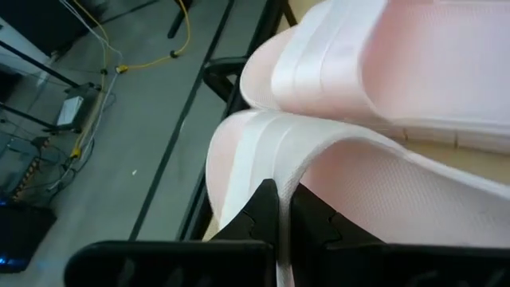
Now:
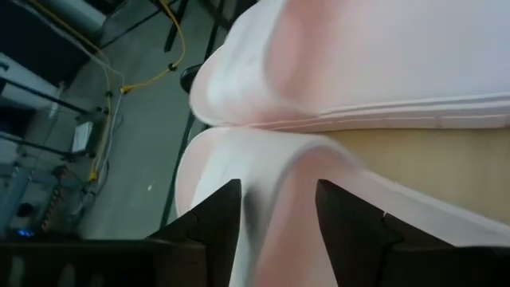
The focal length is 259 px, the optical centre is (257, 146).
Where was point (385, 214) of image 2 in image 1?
on the gripper
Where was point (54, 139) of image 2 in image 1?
[39, 108]
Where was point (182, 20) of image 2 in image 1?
[191, 8]
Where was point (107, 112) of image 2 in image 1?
[99, 89]
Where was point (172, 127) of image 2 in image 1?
[166, 115]
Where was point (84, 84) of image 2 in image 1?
[79, 58]
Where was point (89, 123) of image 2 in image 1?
[79, 98]
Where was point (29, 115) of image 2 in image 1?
[15, 81]
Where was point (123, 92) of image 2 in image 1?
[118, 72]
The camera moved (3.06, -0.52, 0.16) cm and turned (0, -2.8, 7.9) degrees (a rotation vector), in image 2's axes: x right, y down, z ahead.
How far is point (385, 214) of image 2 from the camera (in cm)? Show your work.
Match in image 1: it moves with the camera, so can't triangulate
Depth by eye: about 7.4 cm
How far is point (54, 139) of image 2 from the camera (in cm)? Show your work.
Match in image 1: (39, 108)
Lens distortion: small
Without the rotation = (39, 108) rotated by (0, 2.8, -7.9) degrees = (57, 138)
Parallax in x = 57 - 54 = 3 px, too small to triangulate
Depth by eye: about 316.6 cm
